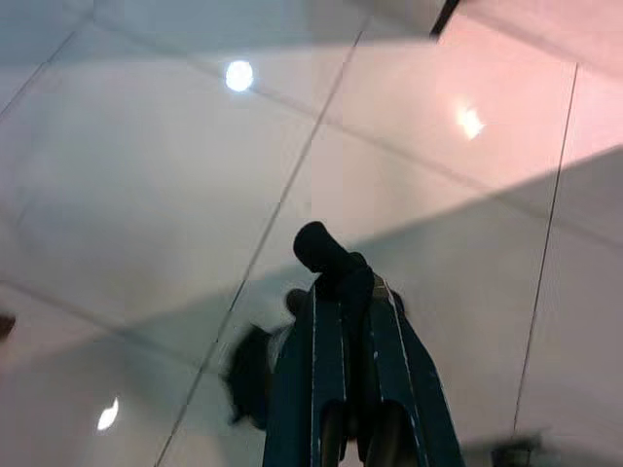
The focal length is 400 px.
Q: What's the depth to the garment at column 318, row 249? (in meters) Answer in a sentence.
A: The depth is 0.094 m.
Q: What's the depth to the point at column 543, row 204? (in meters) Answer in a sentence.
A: The depth is 0.836 m.
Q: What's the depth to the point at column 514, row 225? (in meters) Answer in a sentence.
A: The depth is 0.810 m.
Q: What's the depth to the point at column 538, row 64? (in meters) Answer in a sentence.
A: The depth is 0.939 m.
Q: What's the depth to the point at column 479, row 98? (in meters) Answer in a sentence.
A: The depth is 0.871 m.
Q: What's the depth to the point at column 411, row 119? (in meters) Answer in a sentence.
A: The depth is 0.819 m.
